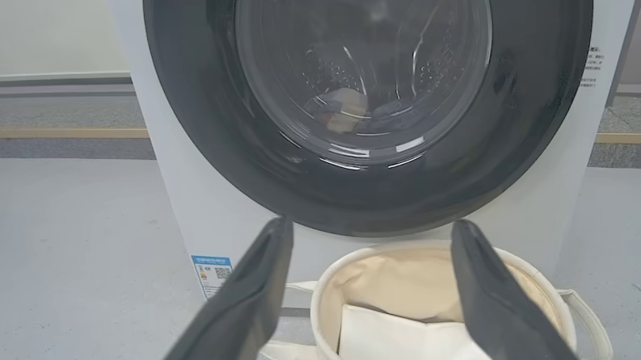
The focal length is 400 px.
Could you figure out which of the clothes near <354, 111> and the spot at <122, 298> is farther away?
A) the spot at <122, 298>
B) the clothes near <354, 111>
A
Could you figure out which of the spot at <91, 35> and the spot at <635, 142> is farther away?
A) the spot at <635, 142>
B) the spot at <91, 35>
B
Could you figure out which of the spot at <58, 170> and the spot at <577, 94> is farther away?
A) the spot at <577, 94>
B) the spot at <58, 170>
B
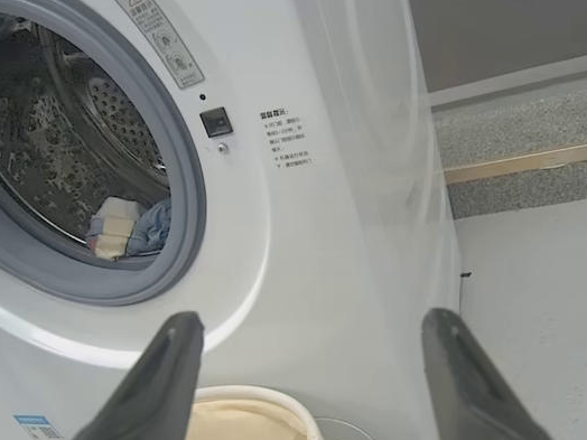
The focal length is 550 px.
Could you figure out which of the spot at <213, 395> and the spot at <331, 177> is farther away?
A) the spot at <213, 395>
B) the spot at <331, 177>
A
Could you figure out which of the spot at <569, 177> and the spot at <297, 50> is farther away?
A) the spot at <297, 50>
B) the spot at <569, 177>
B
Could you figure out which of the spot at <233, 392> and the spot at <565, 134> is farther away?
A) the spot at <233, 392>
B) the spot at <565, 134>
B
